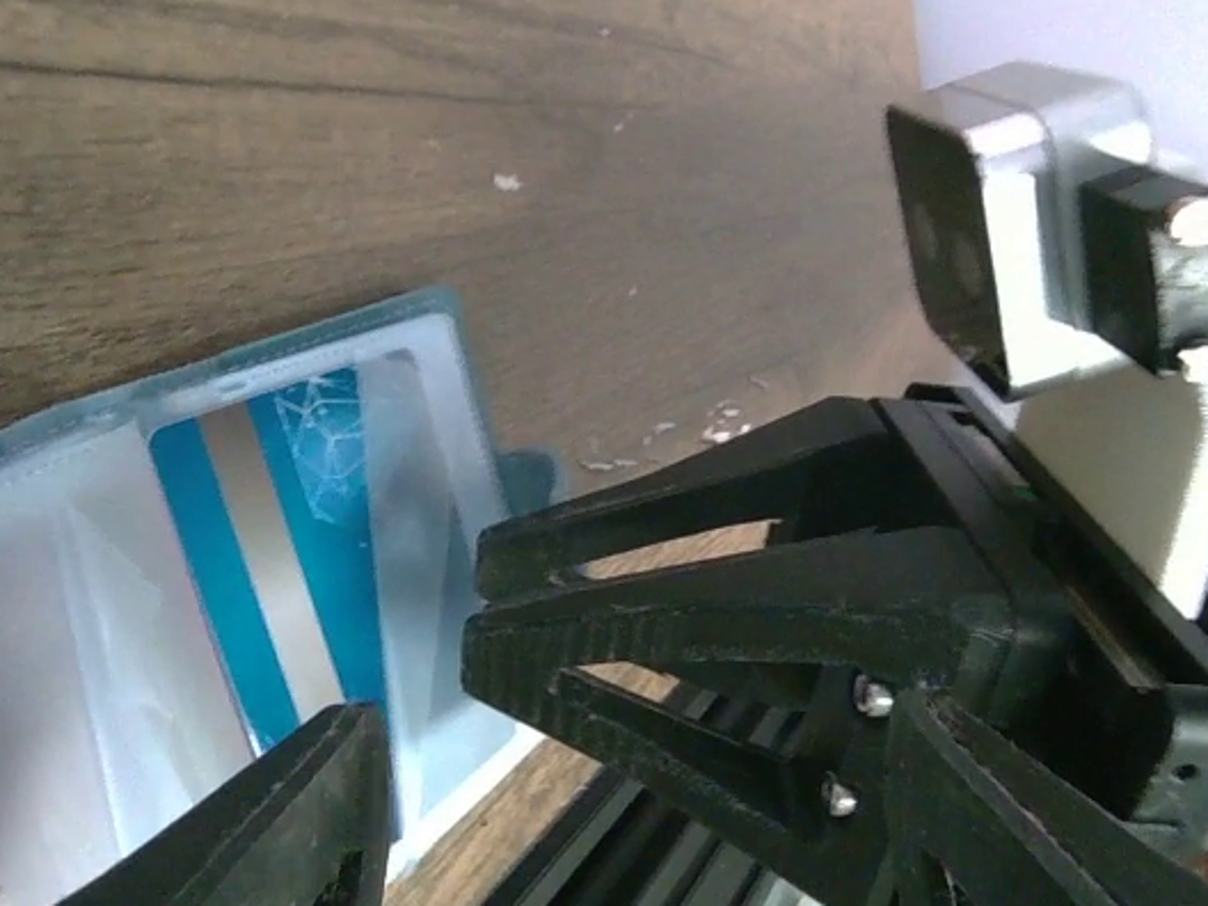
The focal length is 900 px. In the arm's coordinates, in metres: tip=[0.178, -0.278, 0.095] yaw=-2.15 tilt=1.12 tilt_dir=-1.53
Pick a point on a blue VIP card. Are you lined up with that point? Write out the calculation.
Blue VIP card: pixel (266, 488)
Where the gripper would land if it went straight down: (211, 692)
Error right in the picture ~ 0.009 m
Error up in the picture ~ 0.031 m
Picture right, in the arm's axes = (cos(yaw), sin(yaw)) = (cos(-2.15), sin(-2.15)) = (-0.547, -0.837)
Picture up, in the arm's axes = (-sin(yaw), cos(yaw)) = (0.837, -0.547)
Move = error right * picture right + error up * picture up = 0.009 * (-0.547, -0.837) + 0.031 * (0.837, -0.547) = (0.021, -0.024) m
Target = tip + move = (0.178, -0.278) + (0.021, -0.024) = (0.199, -0.302) m
Length of the move = sqrt(0.021**2 + (-0.024)**2) = 0.032 m
Lined up (within 0.02 m)? 0.032 >= 0.02, so no
